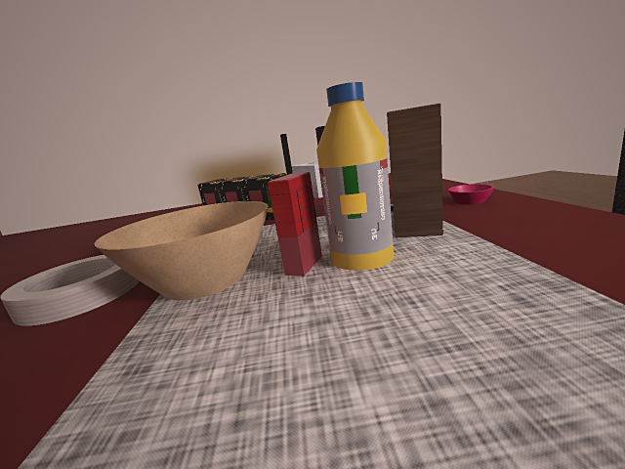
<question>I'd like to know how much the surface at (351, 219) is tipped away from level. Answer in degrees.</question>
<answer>90</answer>
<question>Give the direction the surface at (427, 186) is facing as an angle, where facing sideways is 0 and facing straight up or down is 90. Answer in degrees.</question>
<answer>0</answer>
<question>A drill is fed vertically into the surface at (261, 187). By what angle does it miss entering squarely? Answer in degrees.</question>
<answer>90</answer>
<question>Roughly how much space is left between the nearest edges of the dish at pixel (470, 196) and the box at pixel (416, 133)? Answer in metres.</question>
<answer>0.039</answer>
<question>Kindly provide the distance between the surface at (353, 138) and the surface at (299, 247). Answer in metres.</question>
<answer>0.100</answer>
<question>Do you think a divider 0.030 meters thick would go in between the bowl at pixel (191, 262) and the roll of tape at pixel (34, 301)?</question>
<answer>no</answer>
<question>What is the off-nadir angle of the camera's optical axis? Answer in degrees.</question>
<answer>73</answer>
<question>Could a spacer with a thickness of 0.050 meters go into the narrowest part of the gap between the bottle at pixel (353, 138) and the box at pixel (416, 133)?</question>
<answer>no</answer>
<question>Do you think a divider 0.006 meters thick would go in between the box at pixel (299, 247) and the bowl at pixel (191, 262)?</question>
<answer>yes</answer>
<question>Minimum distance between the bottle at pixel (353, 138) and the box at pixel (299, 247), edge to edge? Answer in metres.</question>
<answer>0.011</answer>
